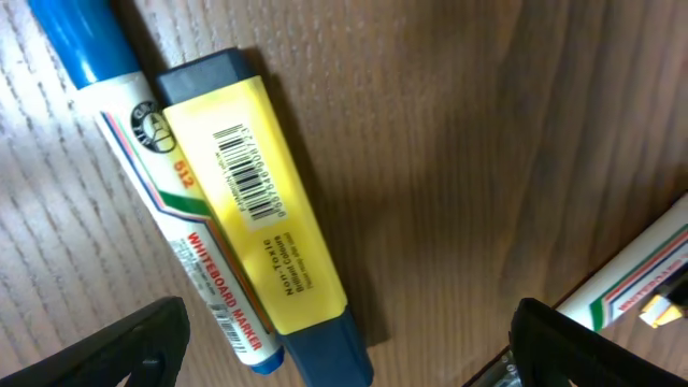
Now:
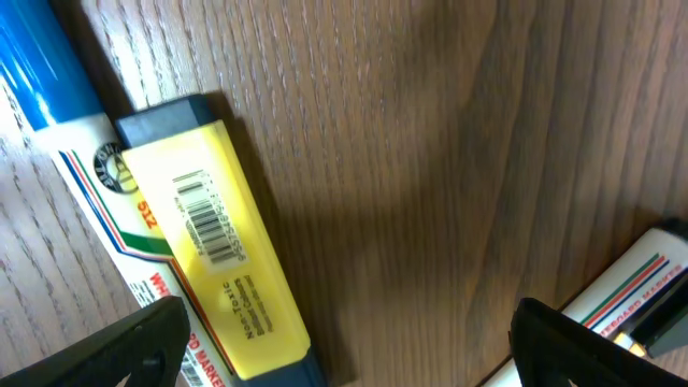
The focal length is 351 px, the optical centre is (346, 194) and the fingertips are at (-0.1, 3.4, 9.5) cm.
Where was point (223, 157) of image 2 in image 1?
[261, 113]
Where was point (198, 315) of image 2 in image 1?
[235, 275]
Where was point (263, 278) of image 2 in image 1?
[302, 236]
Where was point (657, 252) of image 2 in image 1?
out of view
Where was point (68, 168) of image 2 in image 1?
[109, 128]
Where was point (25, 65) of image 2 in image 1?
[64, 22]
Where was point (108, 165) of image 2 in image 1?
[144, 124]
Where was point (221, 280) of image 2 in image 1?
[262, 236]
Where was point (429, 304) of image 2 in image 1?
[462, 265]
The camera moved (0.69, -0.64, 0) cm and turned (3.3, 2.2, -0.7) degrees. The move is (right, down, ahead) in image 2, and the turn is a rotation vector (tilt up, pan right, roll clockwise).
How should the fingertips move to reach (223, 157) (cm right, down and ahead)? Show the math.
Match in image 1: (261, 113)
Lens distortion: small
Corrected for the turn = (261, 113) rotated by (-3.3, -2.2, 0.7) degrees = (249, 132)
Parallax in x = 249 − 223 = 26 px
Pixels from centre = 249 − 346 = -97 px
Depth = (focal length × move right − pixels from centre × move ahead) ÷ parallax = (351 × 0.69 − (-97) × 0) ÷ 26 = (242.19 − 0) ÷ 26 = 242.19 ÷ 26 = 9.3 cm
Right of the camera = (x − centre x) × depth ÷ focal length = (223 − 346) × 9.3 ÷ 351 = -3.3 cm
Down from the camera = (y − centre y) × depth ÷ focal length = (157 − 194) × 9.3 ÷ 351 = -1.0 cm
Offset = (right, down, depth) − fingertips = (-3.3, -1.0, 9.3) − (-0.1, 3.4, 9.5) = (-3.2, -4.4, -0.2) cm
Between the fingers? no
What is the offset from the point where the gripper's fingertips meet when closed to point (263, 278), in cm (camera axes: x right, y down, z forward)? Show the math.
Match in image 1: (302, 236)
Lens distortion: small
Corrected for the turn = (302, 236) rotated by (-3.3, -2.2, 0.7) degrees = (287, 256)
Parallax in x = 287 − 263 = 24 px
Pixels from centre = 287 − 346 = -59 px
Depth = (focal length × move right − pixels from centre × move ahead) ÷ parallax = (351 × 0.69 − (-59) × 0) ÷ 24 = (242.19 − 0) ÷ 24 = 242.19 ÷ 24 = 10.1 cm
Right of the camera = (x − centre x) × depth ÷ focal length = (263 − 346) × 10.1 ÷ 351 = -2.4 cm
Down from the camera = (y − centre y) × depth ÷ focal length = (278 − 194) × 10.1 ÷ 351 = 2.4 cm
Offset = (right, down, depth) − fingertips = (-2.4, 2.4, 10.1) − (-0.1, 3.4, 9.5) = (-2.3, -1.0, 0.6) cm
Between the fingers? maybe
